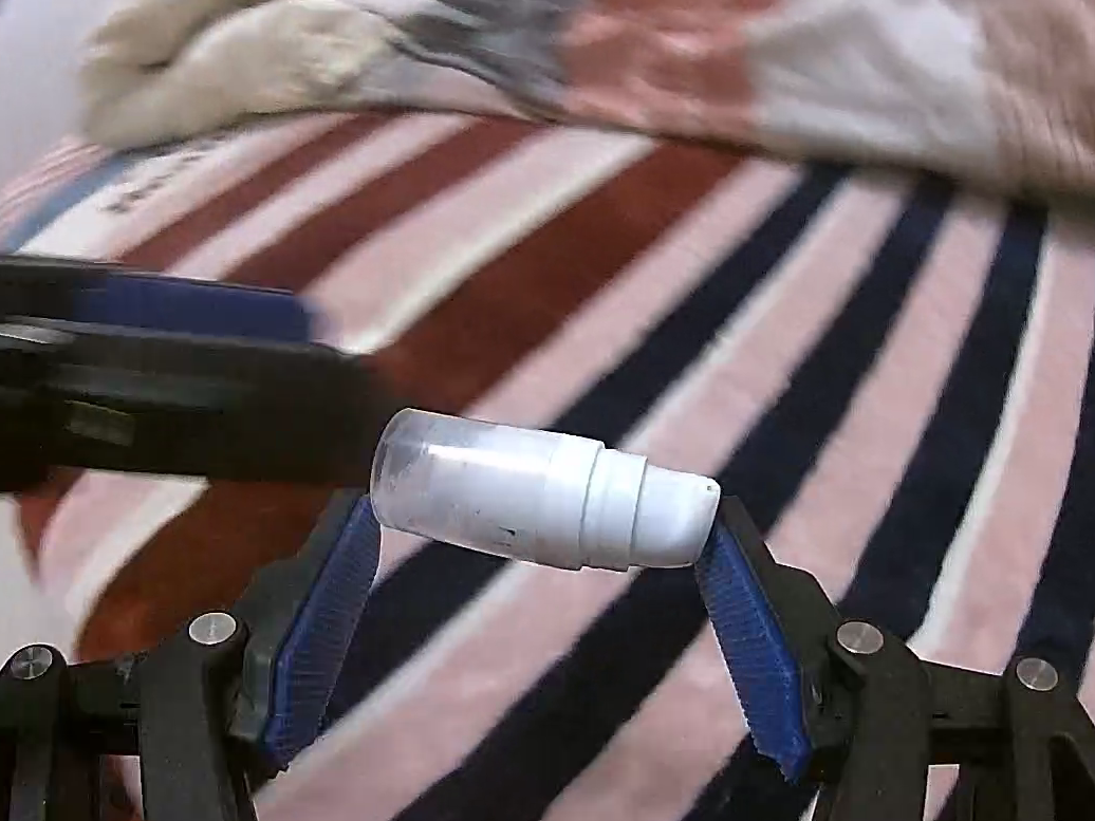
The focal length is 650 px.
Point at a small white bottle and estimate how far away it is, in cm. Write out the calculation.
Location: (479, 485)
Endpoints: (531, 562), (554, 434)
Apparent size = sqrt((554 - 531)**2 + (562 - 434)**2) = 130 px
Actual size ~ 2.2 cm
Depth = focal length * actual size / apparent size = 650 * 2.2 / 130 = 11.0 cm
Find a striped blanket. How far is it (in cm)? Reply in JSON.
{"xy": [1060, 437], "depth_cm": 21.5}
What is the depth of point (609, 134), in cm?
46.0
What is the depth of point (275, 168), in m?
0.508
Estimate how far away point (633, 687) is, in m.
0.191
